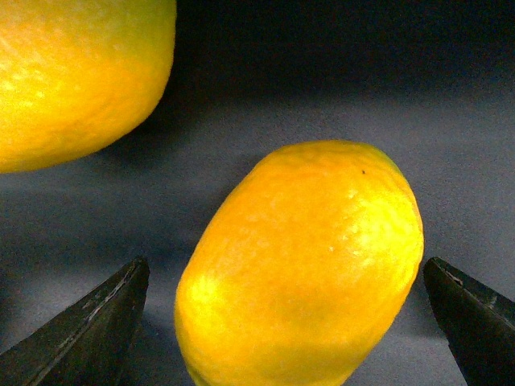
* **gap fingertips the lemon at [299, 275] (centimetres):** 3
